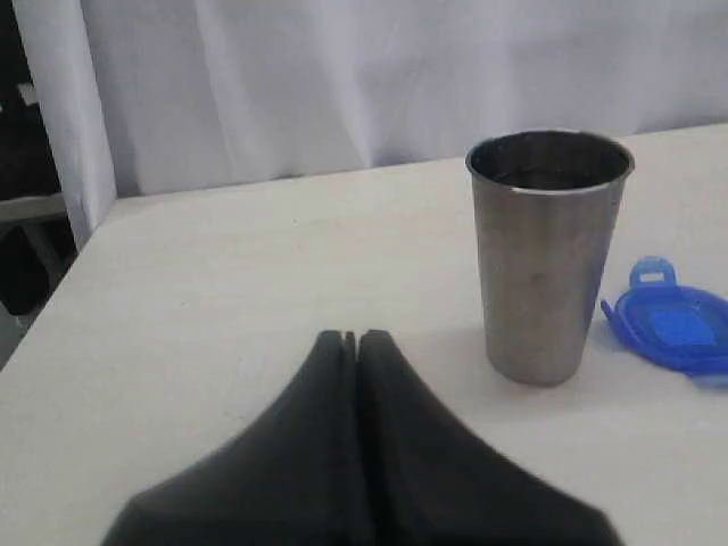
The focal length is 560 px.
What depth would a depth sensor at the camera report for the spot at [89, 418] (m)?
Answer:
0.386
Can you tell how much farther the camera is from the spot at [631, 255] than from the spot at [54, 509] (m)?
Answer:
0.146
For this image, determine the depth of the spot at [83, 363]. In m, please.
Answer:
0.436
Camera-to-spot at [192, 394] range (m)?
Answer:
0.394
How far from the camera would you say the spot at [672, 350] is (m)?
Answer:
0.373
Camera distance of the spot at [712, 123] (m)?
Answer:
0.701
